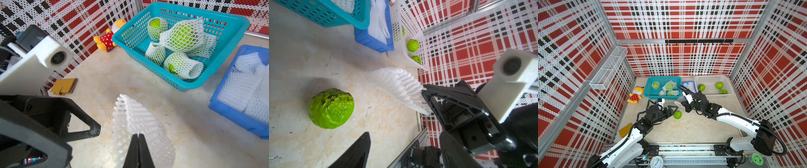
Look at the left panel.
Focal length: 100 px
Prompt: Is point 244,145 nearer to the camera than point 247,57, or the other way round? Tell me briefly.
Response: Pretty sure it's point 244,145.

Prompt: point 210,28 further than 700 millimeters from cam
Yes or no?
Response: No

Prompt: Looking at this photo, what's the depth of the blue tray at 233,120? Tell me briefly.
Response: The blue tray at 233,120 sits about 244 millimeters away.

Prompt: checking depth order, point 58,91 or point 247,130 nearer the camera? Tell me briefly.
Response: Should be point 247,130.

Prompt: Quick one: depth of point 147,157? Tell me briefly.
Response: Depth: 69 millimeters.

